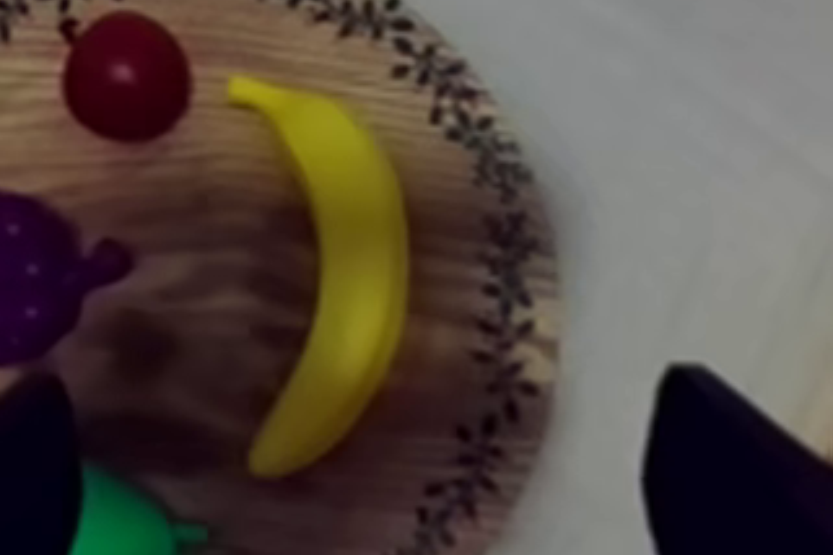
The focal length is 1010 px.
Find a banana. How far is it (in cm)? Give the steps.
Position in the image: (341, 159)
Opposite edges: (314, 95), (334, 445)
Span in pixels = sqrt((334 - 314)^2 + (445 - 95)^2) = 351 px
Real span: about 12.4 cm
Depth = focal length * real span / span in pixels = 1010 * 12.4 / 351 = 35.7 cm
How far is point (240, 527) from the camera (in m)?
0.353
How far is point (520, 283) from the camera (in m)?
0.371
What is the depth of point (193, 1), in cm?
38.6
